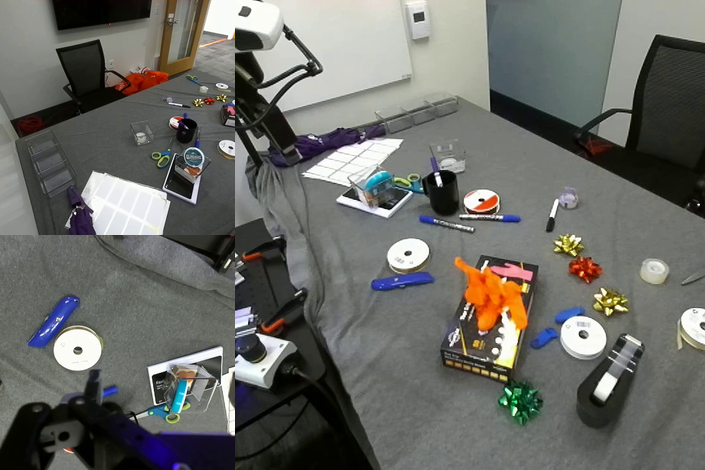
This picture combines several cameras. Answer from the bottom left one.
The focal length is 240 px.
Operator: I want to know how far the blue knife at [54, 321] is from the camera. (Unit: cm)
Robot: 48.8 cm
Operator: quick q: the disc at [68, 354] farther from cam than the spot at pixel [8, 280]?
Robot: Yes
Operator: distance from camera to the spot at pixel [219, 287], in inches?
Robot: 20.3 in
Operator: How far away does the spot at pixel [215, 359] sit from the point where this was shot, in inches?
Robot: 24.6 in
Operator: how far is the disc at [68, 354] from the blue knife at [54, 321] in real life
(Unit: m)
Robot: 0.078 m
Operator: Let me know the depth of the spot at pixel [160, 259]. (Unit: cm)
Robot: 46.4 cm
